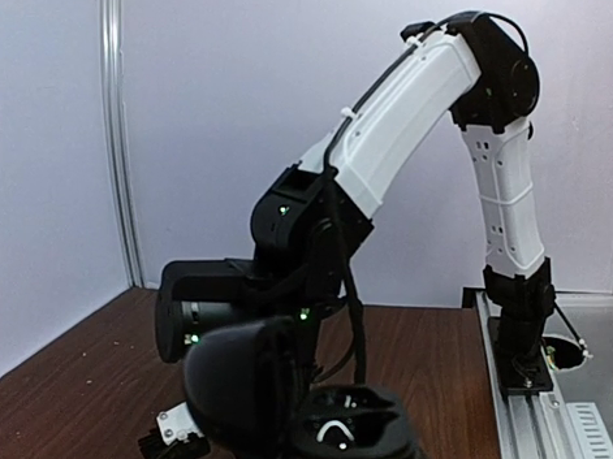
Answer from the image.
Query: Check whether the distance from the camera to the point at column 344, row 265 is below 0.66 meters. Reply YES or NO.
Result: YES
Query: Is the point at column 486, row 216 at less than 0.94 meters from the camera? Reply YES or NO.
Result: YES
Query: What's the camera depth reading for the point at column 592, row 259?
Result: 0.677 meters
